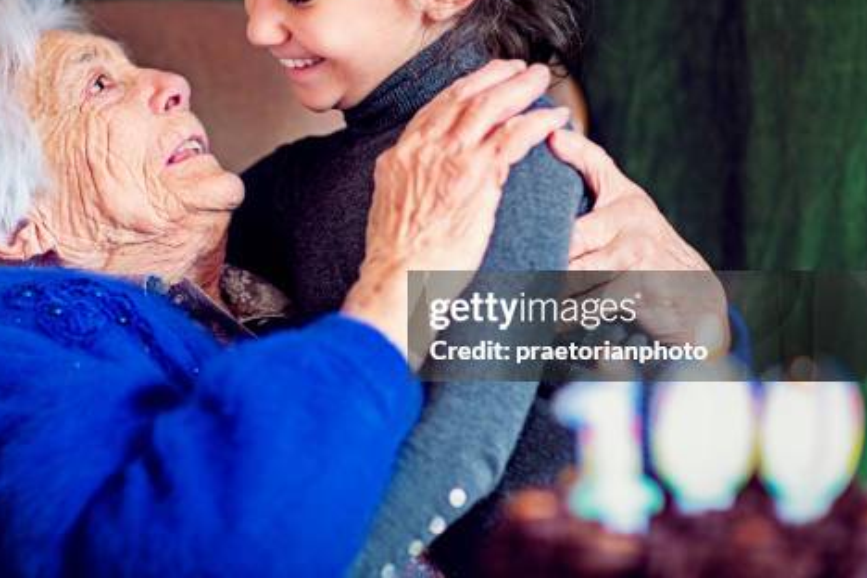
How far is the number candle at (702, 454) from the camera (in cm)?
118.0
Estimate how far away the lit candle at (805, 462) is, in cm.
117.3
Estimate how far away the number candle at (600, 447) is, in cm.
118.0
